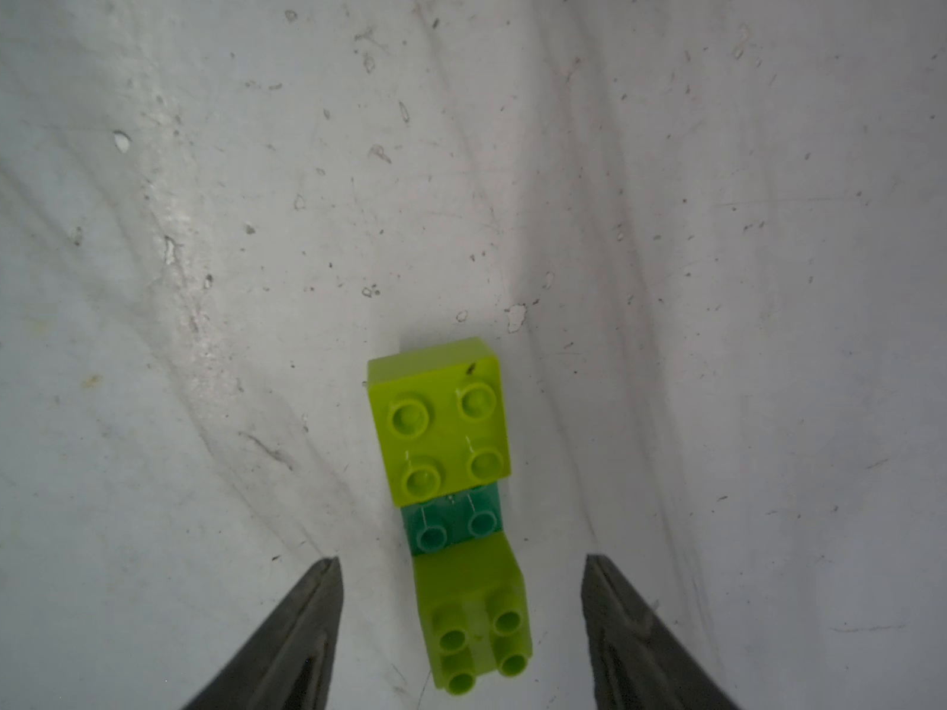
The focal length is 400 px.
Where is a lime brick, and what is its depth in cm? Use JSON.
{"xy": [433, 388], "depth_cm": 9.3}
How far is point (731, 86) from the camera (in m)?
0.130
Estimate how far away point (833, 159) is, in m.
0.146
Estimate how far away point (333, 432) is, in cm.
13.0
